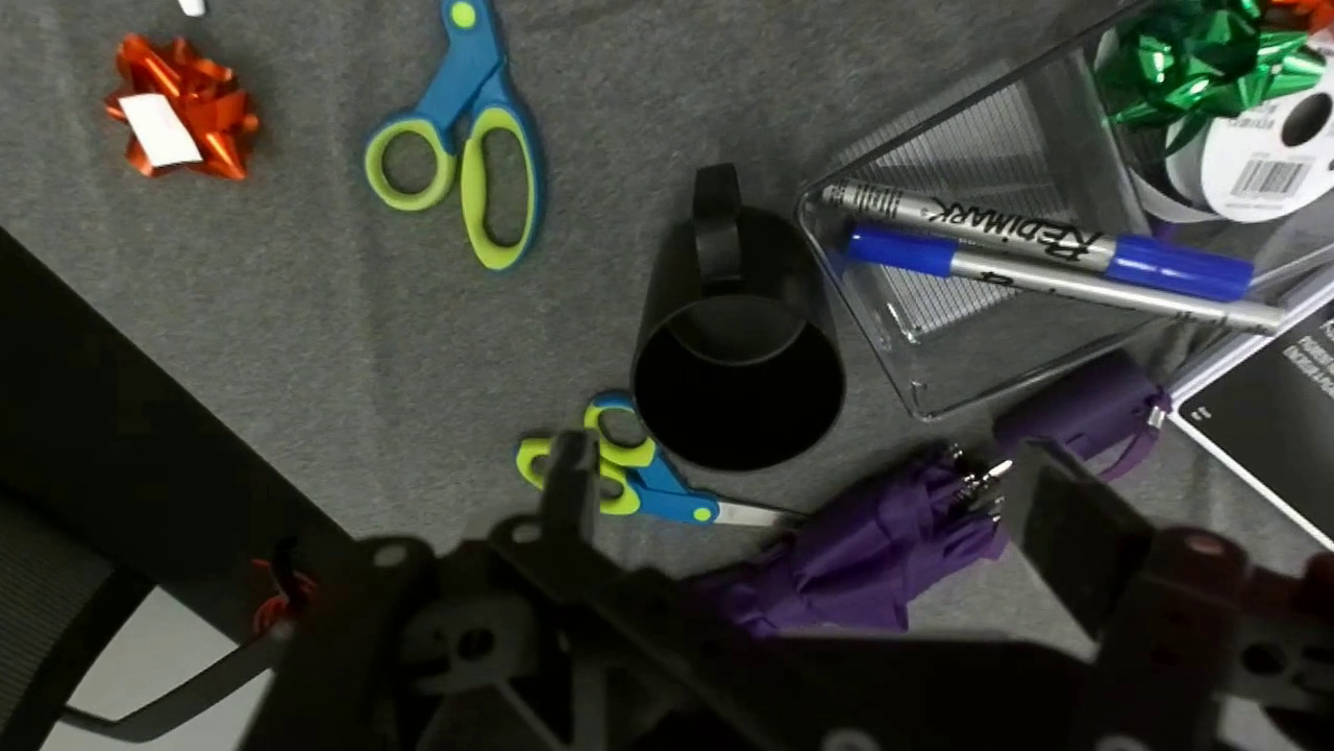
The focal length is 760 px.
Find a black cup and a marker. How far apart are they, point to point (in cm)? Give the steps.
Black cup: at (738, 366), depth ≈ 36.2 cm
Marker: at (1132, 259), depth ≈ 29.1 cm
Difference across the image ≈ 14.9 cm
Depth difference = 36.2 - 29.1 = 7.1 cm
Total distance = √(difference across the image² + depth difference²) = √(14.9² + 7.1²) = 16.5 cm
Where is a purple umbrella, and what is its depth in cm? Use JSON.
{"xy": [887, 540], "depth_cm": 41.4}
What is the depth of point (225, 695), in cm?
80.4
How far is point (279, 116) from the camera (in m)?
0.355
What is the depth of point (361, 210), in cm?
37.6
